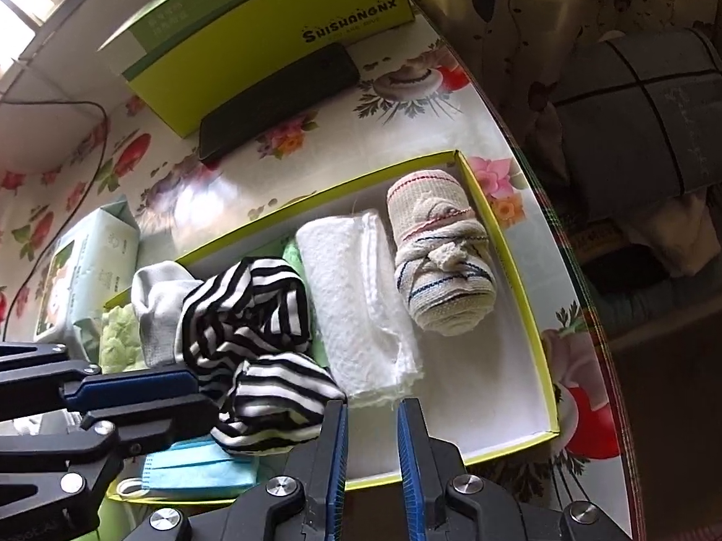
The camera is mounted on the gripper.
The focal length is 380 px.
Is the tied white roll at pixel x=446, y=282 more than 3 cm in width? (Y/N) Y
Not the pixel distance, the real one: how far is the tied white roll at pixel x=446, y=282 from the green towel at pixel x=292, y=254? Around 9.5 cm.
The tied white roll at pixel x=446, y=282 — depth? About 16.1 cm from the camera.
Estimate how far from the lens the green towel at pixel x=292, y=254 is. 21.2 cm or so.
